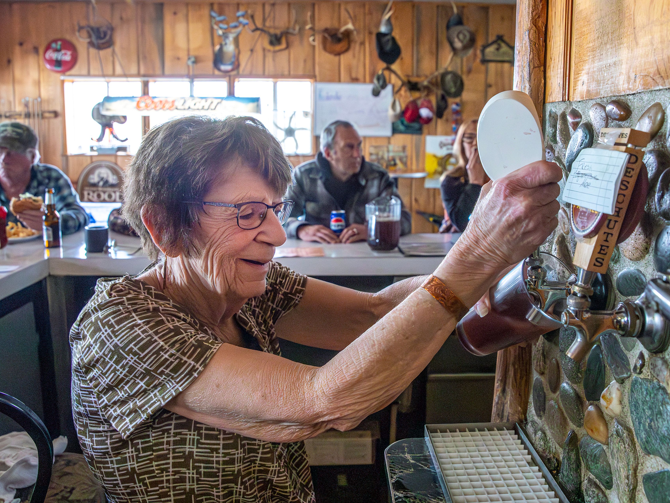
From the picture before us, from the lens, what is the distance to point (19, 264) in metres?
2.06

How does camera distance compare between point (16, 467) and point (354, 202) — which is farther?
point (354, 202)

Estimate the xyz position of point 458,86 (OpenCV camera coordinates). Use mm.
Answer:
(1189, -1592, 5303)

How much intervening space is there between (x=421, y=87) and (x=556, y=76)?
14.9ft

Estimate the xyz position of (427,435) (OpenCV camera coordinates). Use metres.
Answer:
(0.19, 0.38, 1.14)

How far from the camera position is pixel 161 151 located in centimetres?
102

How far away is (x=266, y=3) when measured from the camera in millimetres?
5222

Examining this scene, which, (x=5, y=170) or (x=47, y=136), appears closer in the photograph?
(x=5, y=170)

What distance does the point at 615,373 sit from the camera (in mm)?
811

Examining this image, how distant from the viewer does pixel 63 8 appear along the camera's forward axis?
5.27 m

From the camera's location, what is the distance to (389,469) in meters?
1.09

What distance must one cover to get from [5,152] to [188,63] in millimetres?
2376

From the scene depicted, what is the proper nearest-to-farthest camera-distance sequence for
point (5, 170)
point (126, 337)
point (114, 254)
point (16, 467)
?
point (126, 337) < point (16, 467) < point (114, 254) < point (5, 170)

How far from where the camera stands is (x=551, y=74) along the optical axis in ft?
3.28

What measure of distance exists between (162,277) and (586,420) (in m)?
0.83

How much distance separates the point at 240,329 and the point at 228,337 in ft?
0.15

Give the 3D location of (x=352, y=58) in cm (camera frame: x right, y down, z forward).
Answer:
(17, -185, 531)

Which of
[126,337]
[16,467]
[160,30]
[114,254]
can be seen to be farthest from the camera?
[160,30]

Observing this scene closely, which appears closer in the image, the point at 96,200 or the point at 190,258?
the point at 190,258

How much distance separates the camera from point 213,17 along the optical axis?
5.23 metres

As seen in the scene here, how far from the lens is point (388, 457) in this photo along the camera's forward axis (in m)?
1.14

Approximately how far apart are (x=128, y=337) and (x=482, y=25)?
5.27 m

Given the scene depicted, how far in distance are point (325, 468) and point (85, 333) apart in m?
1.39
